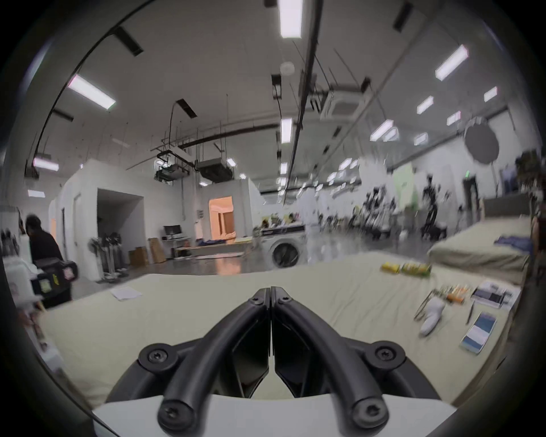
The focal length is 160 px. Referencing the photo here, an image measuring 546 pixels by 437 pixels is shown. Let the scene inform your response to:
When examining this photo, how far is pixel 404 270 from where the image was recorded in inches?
24.32

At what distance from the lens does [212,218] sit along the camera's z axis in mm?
7159

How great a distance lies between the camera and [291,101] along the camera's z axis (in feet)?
16.557

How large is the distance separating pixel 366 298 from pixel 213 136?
5.248 meters

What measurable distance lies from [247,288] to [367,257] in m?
0.843

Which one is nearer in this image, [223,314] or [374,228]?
[223,314]

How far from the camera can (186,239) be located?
6033mm

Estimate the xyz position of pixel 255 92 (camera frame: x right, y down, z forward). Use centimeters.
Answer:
(-59.9, -432.5, 440.0)

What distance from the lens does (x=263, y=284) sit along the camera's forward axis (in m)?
0.853

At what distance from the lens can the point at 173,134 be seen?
5559 mm

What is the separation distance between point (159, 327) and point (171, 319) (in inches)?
2.78

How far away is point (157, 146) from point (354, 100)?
26.508ft

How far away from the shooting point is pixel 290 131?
4.212 metres

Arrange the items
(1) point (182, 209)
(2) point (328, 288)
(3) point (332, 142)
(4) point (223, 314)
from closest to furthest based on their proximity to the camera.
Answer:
1. (4) point (223, 314)
2. (2) point (328, 288)
3. (1) point (182, 209)
4. (3) point (332, 142)

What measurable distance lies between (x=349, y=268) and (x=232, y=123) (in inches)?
268.55

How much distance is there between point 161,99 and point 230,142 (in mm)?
4214

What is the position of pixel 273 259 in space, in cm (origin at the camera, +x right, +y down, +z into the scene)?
(0.5, 52.9, 207.5)

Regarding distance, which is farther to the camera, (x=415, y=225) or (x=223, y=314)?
(x=415, y=225)

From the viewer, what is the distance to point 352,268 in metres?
0.861

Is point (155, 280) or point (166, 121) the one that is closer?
point (155, 280)

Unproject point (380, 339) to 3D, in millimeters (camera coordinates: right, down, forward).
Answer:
(279, 315, 280)

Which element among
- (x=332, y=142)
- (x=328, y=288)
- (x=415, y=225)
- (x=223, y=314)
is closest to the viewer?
(x=223, y=314)

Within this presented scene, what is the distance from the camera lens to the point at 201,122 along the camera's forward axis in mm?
5394
